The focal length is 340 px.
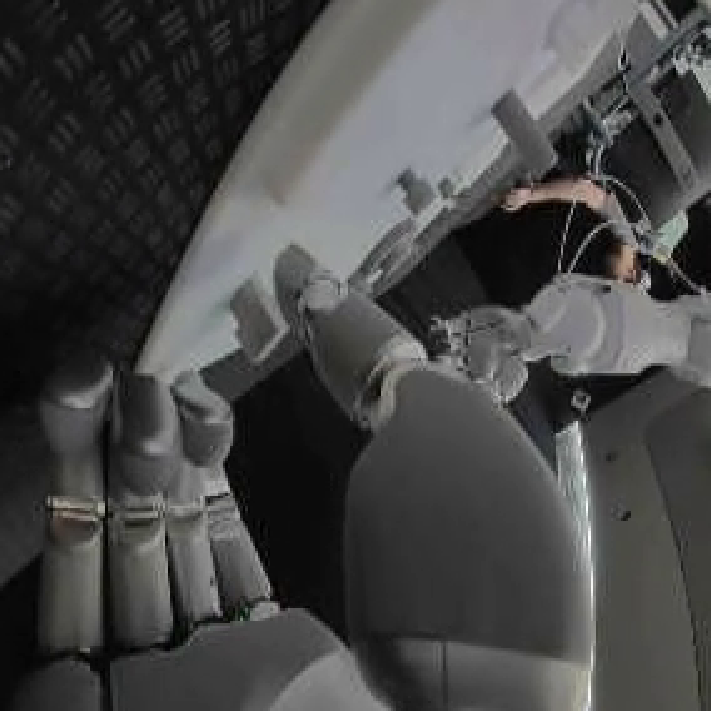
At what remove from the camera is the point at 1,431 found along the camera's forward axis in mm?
69

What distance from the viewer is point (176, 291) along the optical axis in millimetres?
109

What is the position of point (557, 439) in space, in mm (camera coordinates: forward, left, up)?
(2535, -1681, -484)

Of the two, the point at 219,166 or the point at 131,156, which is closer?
the point at 131,156

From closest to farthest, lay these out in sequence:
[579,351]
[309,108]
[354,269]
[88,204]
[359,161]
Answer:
1. [88,204]
2. [309,108]
3. [359,161]
4. [354,269]
5. [579,351]

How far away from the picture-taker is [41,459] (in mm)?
102

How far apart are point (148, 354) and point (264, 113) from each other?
0.091 meters

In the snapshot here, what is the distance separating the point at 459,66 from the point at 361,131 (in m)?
0.044

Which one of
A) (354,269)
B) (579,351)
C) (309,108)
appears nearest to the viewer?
(309,108)

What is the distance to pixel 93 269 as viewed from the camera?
0.072 meters

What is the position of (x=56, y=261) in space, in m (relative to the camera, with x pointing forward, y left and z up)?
(0.059, 0.069, 0.021)

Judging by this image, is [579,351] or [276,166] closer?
[276,166]

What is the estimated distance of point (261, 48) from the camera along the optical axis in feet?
0.224

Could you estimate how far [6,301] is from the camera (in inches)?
1.96

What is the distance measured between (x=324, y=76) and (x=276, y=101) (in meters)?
0.014

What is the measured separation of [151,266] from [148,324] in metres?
0.029

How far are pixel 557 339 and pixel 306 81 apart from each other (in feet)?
1.461

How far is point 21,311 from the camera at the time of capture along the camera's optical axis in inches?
2.20

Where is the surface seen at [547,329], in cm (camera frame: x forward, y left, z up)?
(42.7, -25.8, 3.5)

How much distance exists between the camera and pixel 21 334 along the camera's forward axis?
59mm

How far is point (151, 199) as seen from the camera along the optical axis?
0.075 meters
